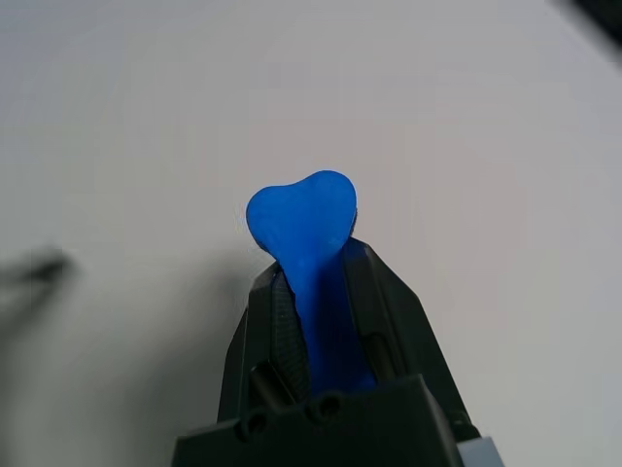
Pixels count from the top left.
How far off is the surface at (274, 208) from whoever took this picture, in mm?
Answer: 127mm
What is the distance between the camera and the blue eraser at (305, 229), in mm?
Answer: 126mm
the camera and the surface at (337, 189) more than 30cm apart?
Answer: No
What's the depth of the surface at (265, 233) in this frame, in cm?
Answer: 12.5cm
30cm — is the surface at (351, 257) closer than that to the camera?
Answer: Yes
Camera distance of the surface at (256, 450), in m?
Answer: 0.064m
